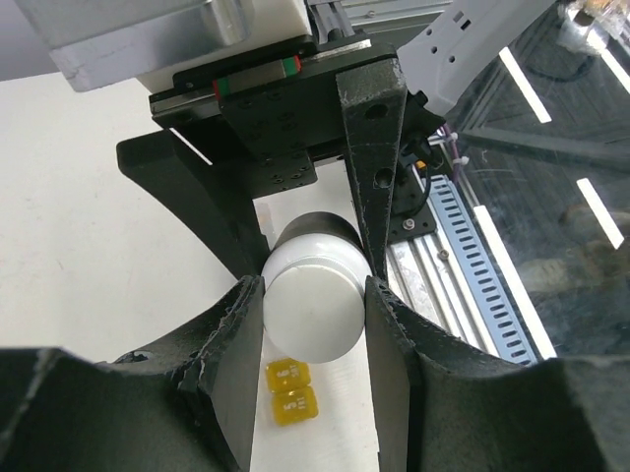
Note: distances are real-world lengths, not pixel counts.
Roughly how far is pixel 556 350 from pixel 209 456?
452mm

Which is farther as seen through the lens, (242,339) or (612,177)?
(612,177)

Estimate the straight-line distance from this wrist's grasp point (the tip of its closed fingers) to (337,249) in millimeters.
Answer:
20

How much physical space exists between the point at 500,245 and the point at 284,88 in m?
0.412

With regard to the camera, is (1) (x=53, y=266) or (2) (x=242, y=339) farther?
(1) (x=53, y=266)

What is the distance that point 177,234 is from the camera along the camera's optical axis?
1.445ft

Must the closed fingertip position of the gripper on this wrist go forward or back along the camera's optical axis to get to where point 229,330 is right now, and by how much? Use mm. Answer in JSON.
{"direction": "back", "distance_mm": 58}

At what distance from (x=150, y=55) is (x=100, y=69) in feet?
0.036

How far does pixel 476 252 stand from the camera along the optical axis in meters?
0.457

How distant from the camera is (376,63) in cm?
12.2

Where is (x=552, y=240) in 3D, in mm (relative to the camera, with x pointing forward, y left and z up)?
(469, -291, -1)

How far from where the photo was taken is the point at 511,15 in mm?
295

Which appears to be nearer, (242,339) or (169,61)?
(169,61)

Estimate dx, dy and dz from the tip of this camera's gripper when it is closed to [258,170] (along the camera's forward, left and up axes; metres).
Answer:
(0.033, 0.027, 0.051)

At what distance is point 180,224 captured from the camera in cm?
44.5

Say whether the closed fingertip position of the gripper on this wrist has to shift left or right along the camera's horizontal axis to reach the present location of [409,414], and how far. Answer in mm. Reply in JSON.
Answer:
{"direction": "right", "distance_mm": 19}

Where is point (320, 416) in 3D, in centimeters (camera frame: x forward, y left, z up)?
(37.9, -0.5, -17.5)

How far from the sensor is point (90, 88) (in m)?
0.082

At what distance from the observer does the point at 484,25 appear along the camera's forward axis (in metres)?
0.304

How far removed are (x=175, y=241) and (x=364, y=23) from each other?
1.425 ft

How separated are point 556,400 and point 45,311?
480 millimetres

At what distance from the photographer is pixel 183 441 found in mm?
66

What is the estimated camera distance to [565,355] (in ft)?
1.373

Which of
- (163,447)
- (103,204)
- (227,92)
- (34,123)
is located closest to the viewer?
(163,447)

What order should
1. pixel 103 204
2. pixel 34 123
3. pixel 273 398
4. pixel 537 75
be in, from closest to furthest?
pixel 273 398 < pixel 103 204 < pixel 34 123 < pixel 537 75

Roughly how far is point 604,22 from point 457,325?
0.565 metres

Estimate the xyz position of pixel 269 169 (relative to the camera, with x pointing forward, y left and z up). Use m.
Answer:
(0.184, 0.022, 0.033)
